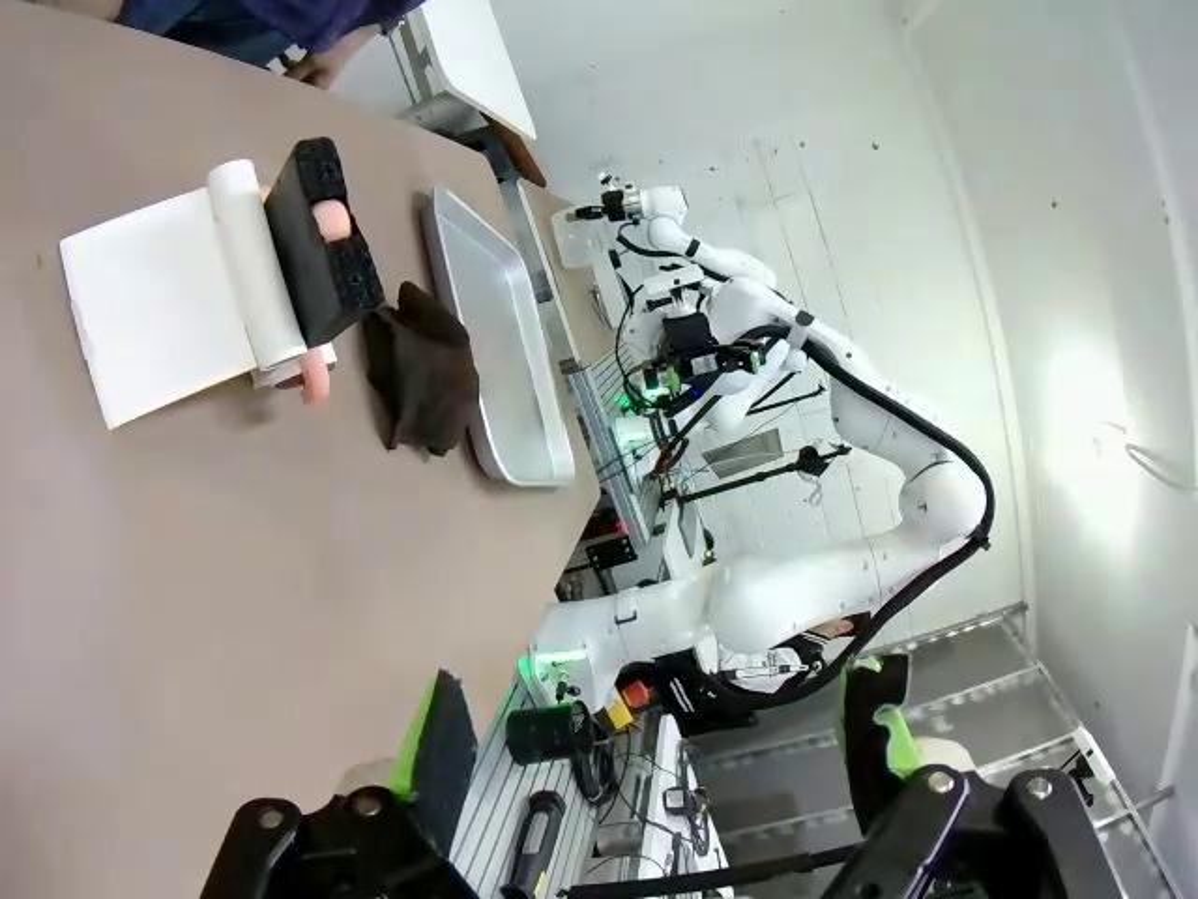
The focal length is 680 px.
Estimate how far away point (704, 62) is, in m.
3.450
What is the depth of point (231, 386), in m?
0.370
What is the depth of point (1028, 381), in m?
3.266
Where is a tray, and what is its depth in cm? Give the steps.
Pixel: (517, 426)
Edges: (463, 203), (531, 485)
Apparent span = sqrt((531 - 463)^2 + (485 - 203)^2) = 290 px
True span: about 36.3 cm
Distance = focal length * true span / apparent span = 680 * 36.3 / 290 = 85.1 cm
